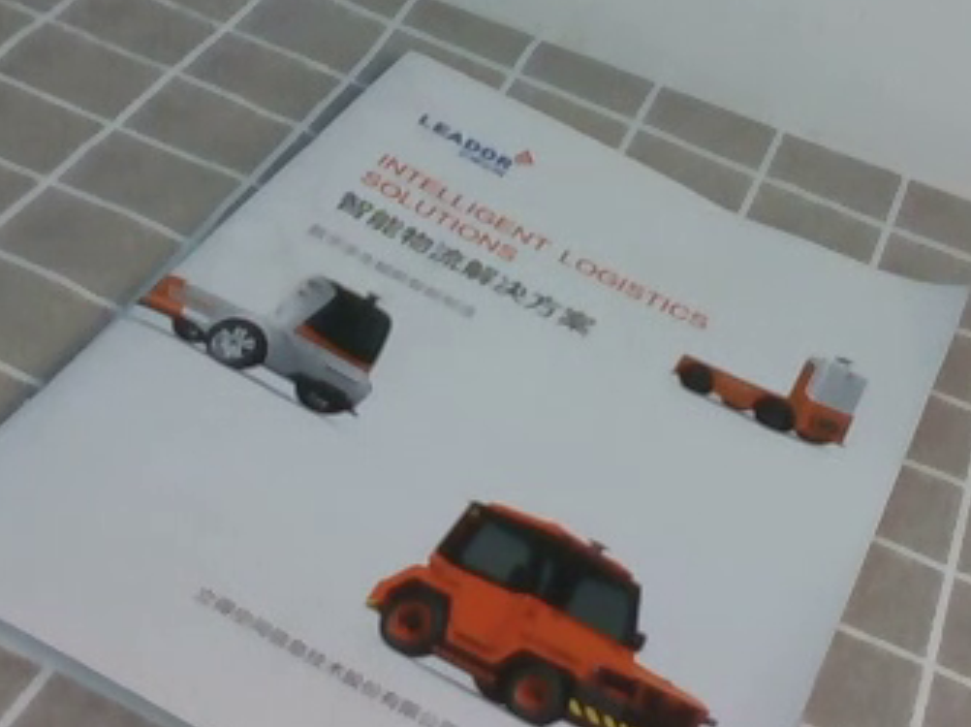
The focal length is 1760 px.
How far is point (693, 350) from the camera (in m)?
0.558
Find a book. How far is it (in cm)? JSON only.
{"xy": [446, 484], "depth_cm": 48.3}
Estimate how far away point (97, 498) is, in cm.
45.0
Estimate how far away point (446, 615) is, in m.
0.447
